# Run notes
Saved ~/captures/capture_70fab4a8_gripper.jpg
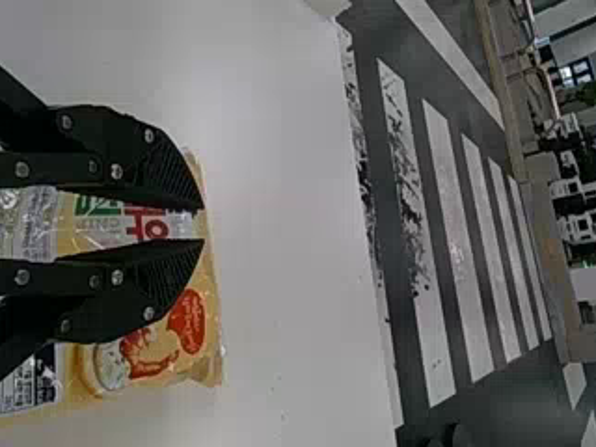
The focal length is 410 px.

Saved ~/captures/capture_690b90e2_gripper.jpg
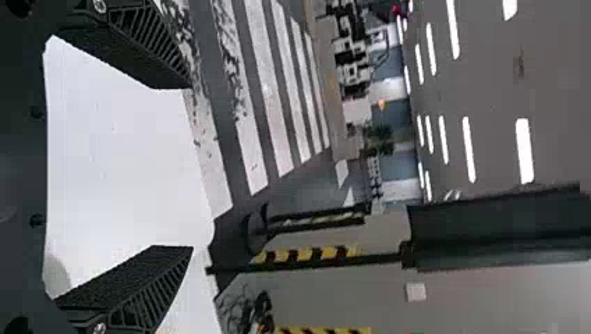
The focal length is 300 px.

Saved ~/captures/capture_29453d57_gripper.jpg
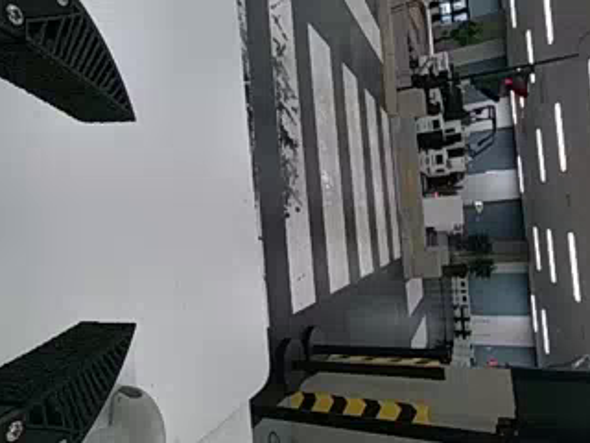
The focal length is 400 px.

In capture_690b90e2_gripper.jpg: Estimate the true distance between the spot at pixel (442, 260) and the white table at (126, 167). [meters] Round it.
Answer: 1.4m
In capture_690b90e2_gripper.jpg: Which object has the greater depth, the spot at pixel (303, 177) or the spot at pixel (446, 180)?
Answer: The spot at pixel (446, 180)
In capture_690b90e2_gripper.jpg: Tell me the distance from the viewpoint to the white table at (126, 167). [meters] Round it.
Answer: 0.4m
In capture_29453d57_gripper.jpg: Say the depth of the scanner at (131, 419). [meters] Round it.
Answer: 0.4m
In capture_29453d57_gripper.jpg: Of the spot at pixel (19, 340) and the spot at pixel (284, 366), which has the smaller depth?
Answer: The spot at pixel (19, 340)
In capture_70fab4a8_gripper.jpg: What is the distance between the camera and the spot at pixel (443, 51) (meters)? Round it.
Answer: 4.2m
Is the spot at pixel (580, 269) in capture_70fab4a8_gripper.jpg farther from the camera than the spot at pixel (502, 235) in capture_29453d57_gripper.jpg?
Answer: No
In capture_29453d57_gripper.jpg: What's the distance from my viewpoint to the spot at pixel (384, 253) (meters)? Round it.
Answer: 5.2m
